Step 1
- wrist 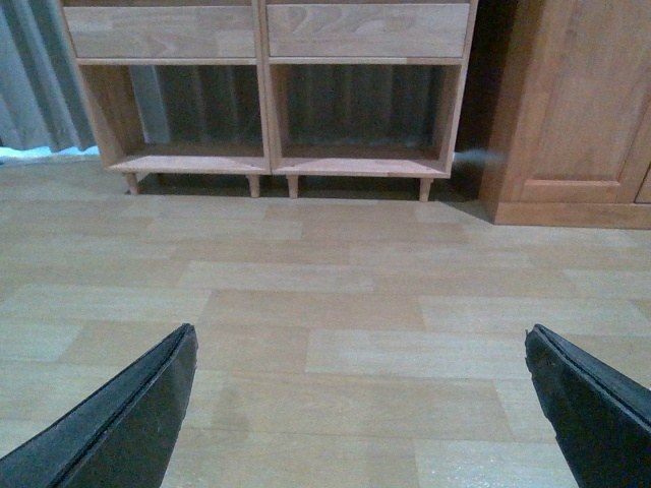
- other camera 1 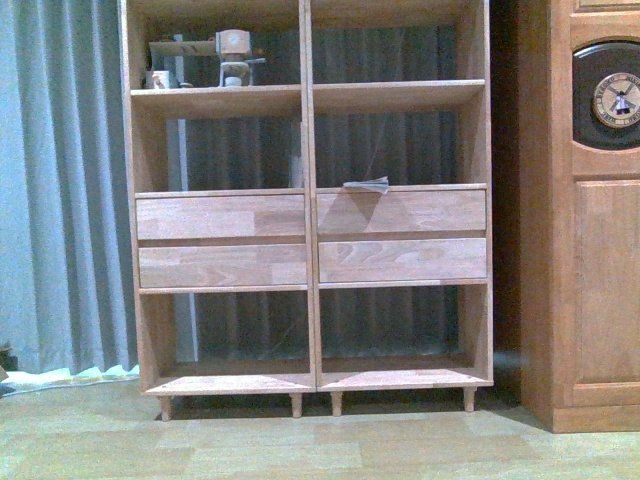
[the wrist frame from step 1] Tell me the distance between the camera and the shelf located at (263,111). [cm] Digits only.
126.0
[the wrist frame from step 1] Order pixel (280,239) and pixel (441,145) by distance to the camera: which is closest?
pixel (280,239)
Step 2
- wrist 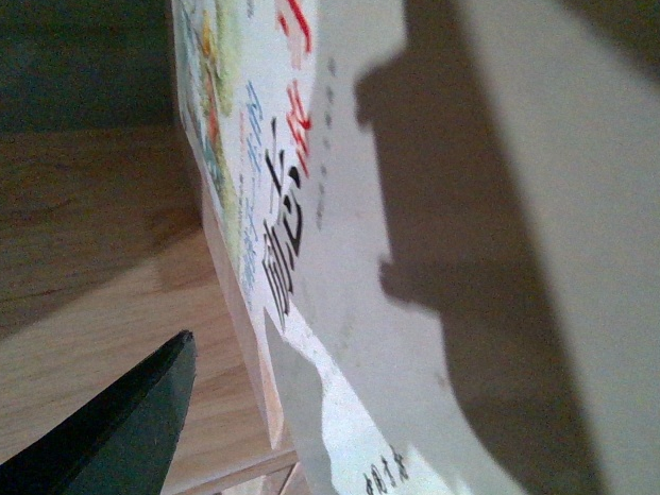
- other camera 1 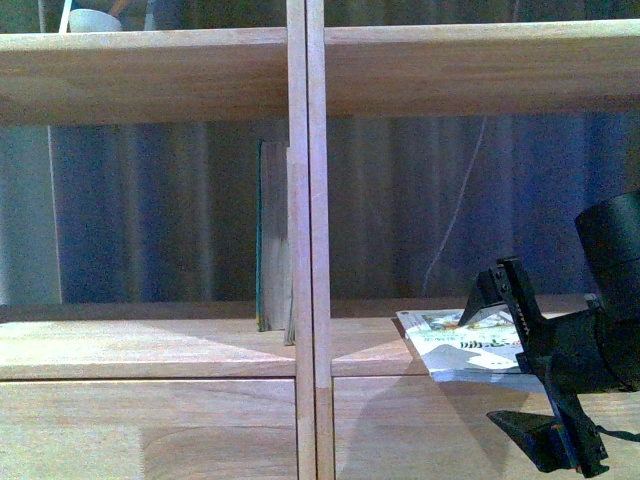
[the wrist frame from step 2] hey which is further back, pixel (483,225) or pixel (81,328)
pixel (81,328)
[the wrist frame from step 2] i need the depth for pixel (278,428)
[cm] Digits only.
19.1
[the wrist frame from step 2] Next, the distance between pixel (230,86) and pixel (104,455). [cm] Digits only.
8.7
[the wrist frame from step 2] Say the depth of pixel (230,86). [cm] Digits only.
10.9
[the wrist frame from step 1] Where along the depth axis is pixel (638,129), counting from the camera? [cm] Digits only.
108.1
